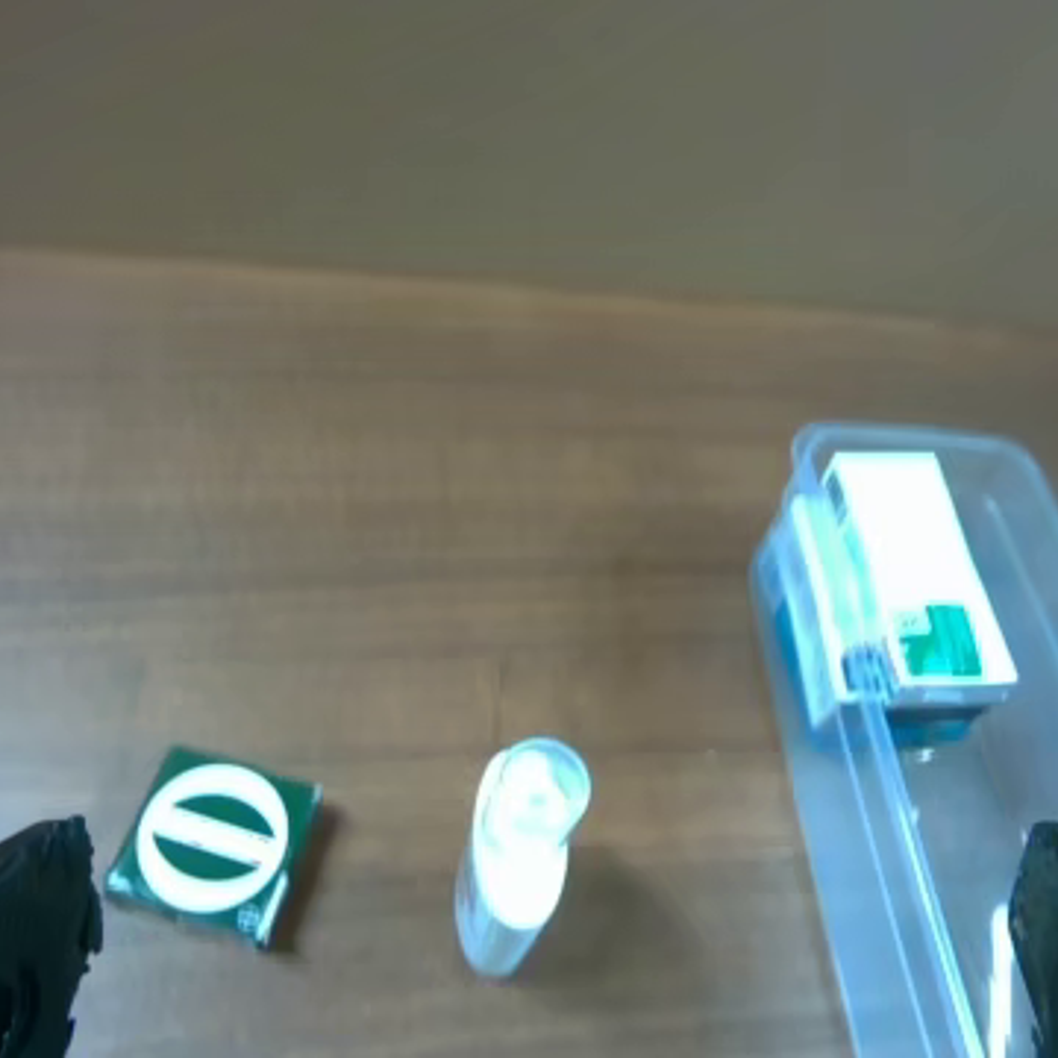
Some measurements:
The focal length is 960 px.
In the real world, how wide is the green box at 210,856?
A: 4.4 cm
B: 6.3 cm
Answer: B: 6.3 cm
How far is the bottle at 536,783 from me, looking through this camera?
A: 29.2 cm
B: 7.6 cm
C: 14.9 cm
Answer: A: 29.2 cm
